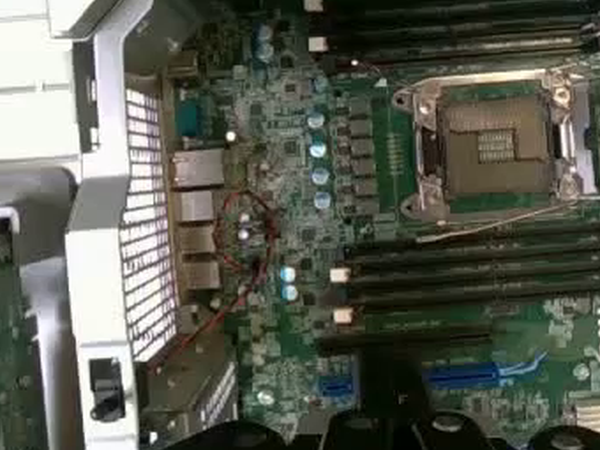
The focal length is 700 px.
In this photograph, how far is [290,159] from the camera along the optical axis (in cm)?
36.3

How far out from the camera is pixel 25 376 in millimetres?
363

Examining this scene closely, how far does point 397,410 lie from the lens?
12.2cm

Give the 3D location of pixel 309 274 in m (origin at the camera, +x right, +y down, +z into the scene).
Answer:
(0.005, 0.025, 0.367)

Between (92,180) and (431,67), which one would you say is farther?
(431,67)

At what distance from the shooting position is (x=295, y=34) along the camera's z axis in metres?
0.357

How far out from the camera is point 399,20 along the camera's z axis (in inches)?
13.84

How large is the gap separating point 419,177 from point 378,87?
0.169ft

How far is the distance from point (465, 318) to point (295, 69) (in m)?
0.157

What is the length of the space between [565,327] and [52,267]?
0.913 feet

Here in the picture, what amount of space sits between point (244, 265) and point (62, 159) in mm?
121

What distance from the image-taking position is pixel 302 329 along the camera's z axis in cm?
37.0

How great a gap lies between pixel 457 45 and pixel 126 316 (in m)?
0.223

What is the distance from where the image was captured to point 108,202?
0.225 m

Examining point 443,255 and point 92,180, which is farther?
point 443,255

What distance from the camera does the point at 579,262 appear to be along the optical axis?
354 millimetres

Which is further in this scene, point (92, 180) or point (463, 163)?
point (463, 163)

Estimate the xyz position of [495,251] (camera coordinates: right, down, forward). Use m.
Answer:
(0.101, 0.014, 0.357)

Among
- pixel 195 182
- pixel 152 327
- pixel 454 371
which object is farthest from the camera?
pixel 454 371

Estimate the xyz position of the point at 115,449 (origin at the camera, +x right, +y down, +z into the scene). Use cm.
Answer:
(-5.7, 6.9, 22.2)

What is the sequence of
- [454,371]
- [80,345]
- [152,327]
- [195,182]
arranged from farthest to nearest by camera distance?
[454,371]
[195,182]
[152,327]
[80,345]

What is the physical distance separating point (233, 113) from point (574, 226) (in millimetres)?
186

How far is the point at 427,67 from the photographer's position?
1.160ft
